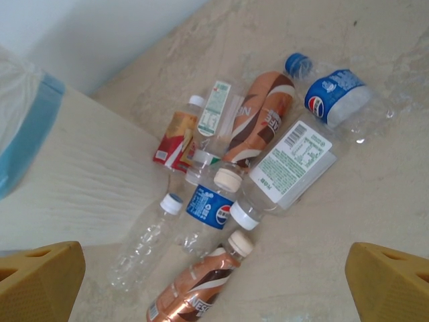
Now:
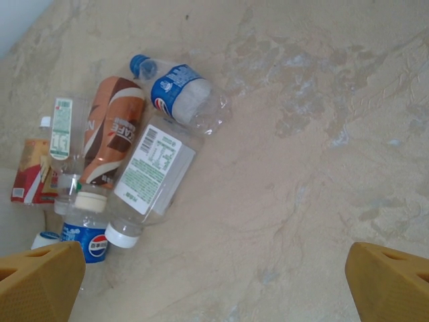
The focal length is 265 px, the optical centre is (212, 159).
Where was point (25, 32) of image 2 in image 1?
[184, 20]
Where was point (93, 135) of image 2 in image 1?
[247, 121]
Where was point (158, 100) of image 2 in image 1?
[315, 98]
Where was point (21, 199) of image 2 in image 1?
[163, 161]
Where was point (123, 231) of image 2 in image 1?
[248, 212]
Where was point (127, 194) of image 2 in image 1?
[261, 180]
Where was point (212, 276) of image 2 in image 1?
[327, 284]
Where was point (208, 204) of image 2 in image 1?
[339, 213]
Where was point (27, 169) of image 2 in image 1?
[173, 137]
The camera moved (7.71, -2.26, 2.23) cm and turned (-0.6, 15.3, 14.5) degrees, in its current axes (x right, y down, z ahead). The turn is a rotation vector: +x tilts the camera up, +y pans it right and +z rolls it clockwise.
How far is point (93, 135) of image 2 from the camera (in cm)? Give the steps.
In image 1: (247, 121)
Lens distortion: small
With the camera's turn undone = (247, 121) rotated by (0.6, -15.3, -14.5) degrees = (165, 119)
Parallax in x = 165 - 93 = 72 px
Pixels from centre = 165 - 212 = -47 px
Depth = (focal length * move right - pixels from centre * move ahead) / parallax = (265 * 7.71 - (-47) * 2.23) / 72 = (2043.15 - (-104.81)) / 72 = 2147.96 / 72 = 29.8 cm
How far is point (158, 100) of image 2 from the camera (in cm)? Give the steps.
In image 1: (315, 98)
Lens distortion: small
With the camera's turn undone = (315, 98) rotated by (0.6, -15.3, -14.5) degrees = (223, 85)
Parallax in x = 223 - 158 = 65 px
Pixels from centre = 223 - 212 = 11 px
Depth = (focal length * move right - pixels from centre * move ahead) / parallax = (265 * 7.71 - 11 * 2.23) / 65 = (2043.15 - 24.53) / 65 = 2018.62 / 65 = 31.1 cm
